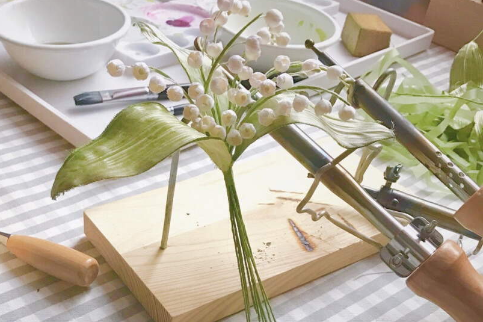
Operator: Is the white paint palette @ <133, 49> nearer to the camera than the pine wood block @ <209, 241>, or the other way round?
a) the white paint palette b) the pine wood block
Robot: b)
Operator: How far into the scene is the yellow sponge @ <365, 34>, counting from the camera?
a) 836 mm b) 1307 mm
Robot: a)
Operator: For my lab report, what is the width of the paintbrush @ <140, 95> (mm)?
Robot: 10 mm
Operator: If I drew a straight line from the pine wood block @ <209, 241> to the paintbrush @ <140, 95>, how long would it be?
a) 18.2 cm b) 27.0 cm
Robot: a)
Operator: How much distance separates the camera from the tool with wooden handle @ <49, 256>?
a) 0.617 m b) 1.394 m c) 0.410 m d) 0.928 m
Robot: a)
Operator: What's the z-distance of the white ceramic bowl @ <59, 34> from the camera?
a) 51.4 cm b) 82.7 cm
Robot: b)
